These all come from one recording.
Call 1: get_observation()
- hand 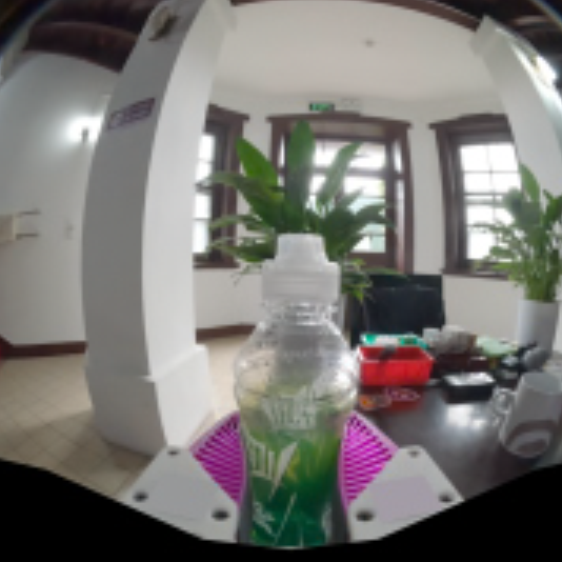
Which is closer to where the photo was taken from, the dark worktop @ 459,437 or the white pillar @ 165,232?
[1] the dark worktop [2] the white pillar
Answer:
[1]
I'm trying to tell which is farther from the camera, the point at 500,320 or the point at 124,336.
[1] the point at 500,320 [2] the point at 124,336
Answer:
[1]
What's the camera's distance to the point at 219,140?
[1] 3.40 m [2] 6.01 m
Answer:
[1]
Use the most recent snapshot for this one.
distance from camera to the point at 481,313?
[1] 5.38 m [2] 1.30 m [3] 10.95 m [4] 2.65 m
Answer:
[4]
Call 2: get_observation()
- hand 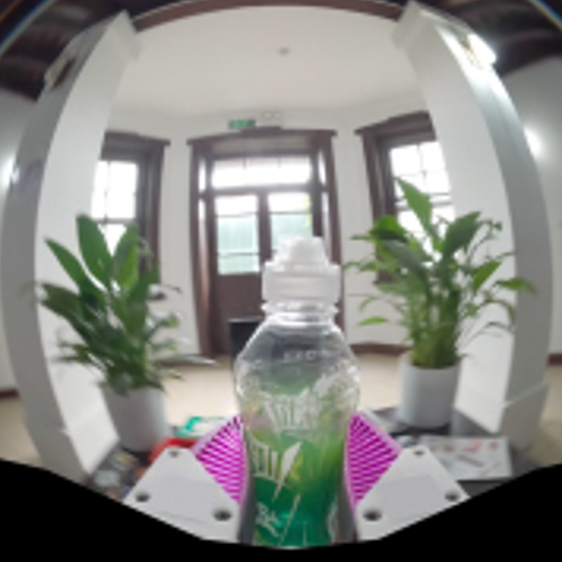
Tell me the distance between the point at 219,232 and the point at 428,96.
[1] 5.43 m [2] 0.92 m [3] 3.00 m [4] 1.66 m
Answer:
[3]
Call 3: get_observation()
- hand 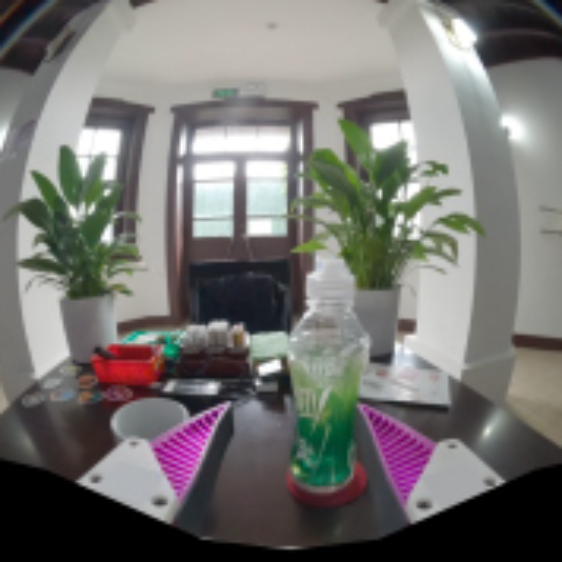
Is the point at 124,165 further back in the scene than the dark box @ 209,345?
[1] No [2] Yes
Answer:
[2]
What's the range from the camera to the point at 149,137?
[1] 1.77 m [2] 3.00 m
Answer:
[2]
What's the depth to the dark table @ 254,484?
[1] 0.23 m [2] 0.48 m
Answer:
[1]
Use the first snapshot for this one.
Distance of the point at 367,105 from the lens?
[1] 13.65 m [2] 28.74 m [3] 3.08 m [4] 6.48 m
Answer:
[3]
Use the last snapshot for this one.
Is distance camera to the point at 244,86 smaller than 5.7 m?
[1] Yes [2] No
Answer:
[1]
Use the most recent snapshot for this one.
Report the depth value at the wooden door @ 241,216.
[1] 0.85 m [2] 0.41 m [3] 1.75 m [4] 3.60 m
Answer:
[4]
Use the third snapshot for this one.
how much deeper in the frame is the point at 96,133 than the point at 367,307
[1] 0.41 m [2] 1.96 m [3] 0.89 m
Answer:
[2]
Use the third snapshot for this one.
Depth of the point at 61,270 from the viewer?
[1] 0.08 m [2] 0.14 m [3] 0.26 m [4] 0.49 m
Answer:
[4]
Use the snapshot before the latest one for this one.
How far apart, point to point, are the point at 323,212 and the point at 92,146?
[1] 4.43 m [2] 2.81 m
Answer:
[2]
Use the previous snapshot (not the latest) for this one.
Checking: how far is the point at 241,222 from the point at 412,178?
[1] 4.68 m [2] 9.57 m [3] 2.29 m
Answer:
[3]
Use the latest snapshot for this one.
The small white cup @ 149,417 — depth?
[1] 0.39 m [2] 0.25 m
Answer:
[2]
